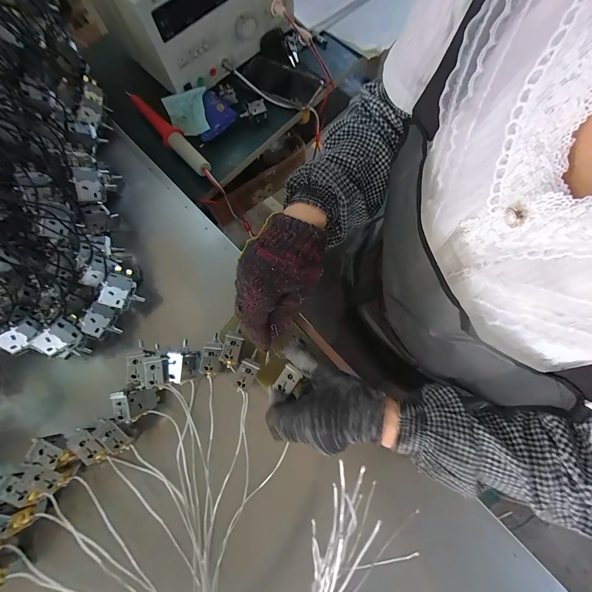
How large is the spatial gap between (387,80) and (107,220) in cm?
44.7

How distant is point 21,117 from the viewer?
0.389 metres

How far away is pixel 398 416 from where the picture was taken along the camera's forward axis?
290 mm

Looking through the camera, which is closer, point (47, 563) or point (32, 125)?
point (47, 563)

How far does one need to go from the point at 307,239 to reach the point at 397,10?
72.4cm

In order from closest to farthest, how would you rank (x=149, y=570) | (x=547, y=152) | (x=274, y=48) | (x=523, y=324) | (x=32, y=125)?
(x=547, y=152) < (x=523, y=324) < (x=149, y=570) < (x=32, y=125) < (x=274, y=48)

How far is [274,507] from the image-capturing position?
0.453 m

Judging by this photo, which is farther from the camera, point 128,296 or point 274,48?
point 274,48

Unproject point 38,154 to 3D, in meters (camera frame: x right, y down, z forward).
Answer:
(-0.372, -0.204, 0.407)

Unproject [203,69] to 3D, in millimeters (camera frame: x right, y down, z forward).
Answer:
(-184, -450, 559)

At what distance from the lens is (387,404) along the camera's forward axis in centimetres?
29.8

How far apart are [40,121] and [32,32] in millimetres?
247

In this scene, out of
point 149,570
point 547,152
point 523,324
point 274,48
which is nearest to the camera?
point 547,152

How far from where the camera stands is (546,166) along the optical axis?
6.60 inches

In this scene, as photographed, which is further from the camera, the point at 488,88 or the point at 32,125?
the point at 32,125

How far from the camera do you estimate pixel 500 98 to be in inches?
6.84

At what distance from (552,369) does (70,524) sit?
21.60 inches

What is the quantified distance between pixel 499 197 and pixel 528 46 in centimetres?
8.0

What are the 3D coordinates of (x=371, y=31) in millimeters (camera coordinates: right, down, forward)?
(174, -607, 646)

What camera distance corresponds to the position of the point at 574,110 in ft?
0.500

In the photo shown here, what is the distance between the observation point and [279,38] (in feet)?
2.011

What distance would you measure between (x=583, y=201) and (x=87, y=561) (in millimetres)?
592

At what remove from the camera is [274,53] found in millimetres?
618
